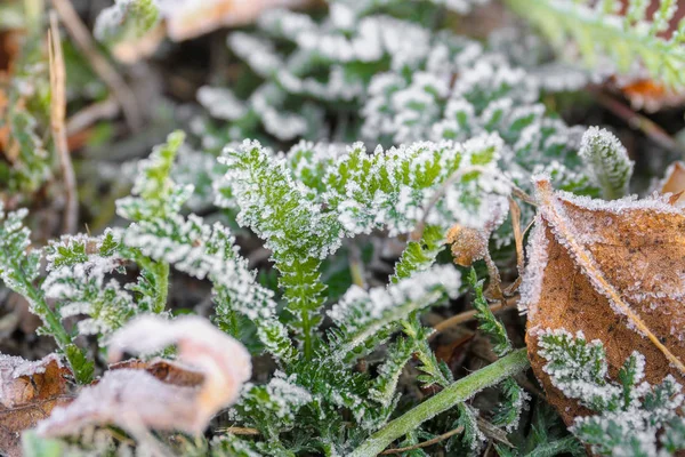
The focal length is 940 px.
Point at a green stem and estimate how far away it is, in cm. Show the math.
Position in the image: (61, 336)
Edges: (26, 285), (89, 383)
Span in the image = √((89 - 26)² + (383 - 285)²) = 117 px
Actual span ≈ 2.2 cm
Depth = focal length × actual span / span in the image = 940 × 2.2 / 117 = 17.7 cm
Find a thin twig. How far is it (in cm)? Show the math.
Position in the image: (59, 126)
Edges: (50, 11), (71, 231)
Span in the image = √((71 - 50)² + (231 - 11)²) = 221 px
Actual span ≈ 5.4 cm
Depth = focal length × actual span / span in the image = 940 × 5.4 / 221 = 23.0 cm
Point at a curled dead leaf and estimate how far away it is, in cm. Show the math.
Position in the image: (160, 379)
Edges: (37, 427), (244, 350)
Span in the image = √((244 - 37)² + (427 - 350)²) = 221 px
Actual span ≈ 3.7 cm
Depth = focal length × actual span / span in the image = 940 × 3.7 / 221 = 15.7 cm
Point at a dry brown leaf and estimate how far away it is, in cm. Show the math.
Position in the image: (606, 281)
Edges: (581, 197), (650, 382)
Span in the image = √((650 - 581)² + (382 - 197)²) = 197 px
Actual span ≈ 3.8 cm
Depth = focal length × actual span / span in the image = 940 × 3.8 / 197 = 18.1 cm
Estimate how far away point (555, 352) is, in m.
0.175
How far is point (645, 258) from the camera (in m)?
0.184
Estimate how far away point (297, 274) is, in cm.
18.2
